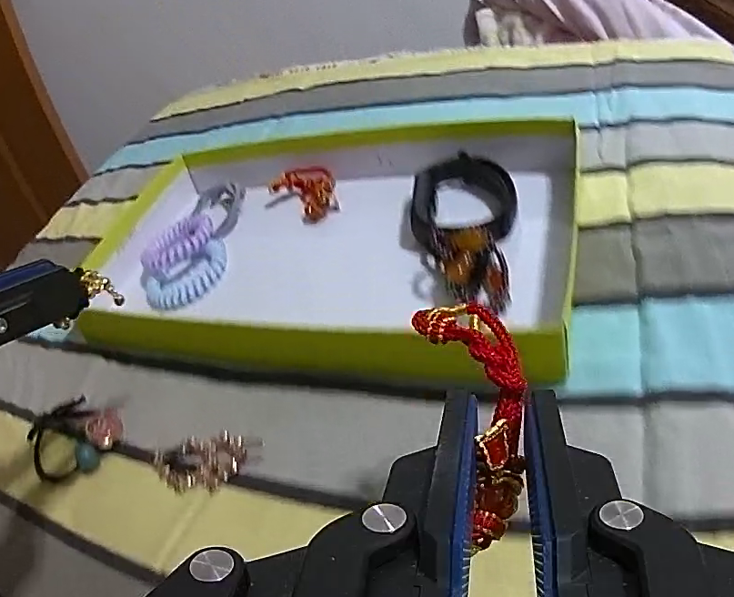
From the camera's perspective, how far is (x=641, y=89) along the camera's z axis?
338 mm

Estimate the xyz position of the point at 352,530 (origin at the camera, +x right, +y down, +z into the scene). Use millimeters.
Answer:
(-3, 32, 75)

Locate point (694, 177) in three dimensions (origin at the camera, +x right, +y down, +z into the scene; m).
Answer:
(0.172, -0.064, 0.256)

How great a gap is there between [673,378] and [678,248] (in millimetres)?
73

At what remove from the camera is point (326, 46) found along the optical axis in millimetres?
1320

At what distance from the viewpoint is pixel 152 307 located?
0.318 m

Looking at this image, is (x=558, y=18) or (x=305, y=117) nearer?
(x=305, y=117)

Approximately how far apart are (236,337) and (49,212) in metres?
1.109

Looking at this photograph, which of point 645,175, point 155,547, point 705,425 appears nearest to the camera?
point 705,425

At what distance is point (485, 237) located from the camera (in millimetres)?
233

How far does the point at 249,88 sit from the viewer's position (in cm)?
54.5

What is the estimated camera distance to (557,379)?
0.663 ft

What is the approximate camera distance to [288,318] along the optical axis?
27.6cm

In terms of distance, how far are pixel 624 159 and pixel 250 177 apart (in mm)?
246

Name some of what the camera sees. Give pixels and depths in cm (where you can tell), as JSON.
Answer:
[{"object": "cloth", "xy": [727, 339], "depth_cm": 18.8}, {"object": "gold-pink trinket", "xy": [204, 462], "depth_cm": 22.9}, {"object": "red braided cord bracelet", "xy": [490, 349]}]

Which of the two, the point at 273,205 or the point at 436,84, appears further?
the point at 436,84

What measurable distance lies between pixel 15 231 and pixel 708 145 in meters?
1.346

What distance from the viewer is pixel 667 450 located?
169mm
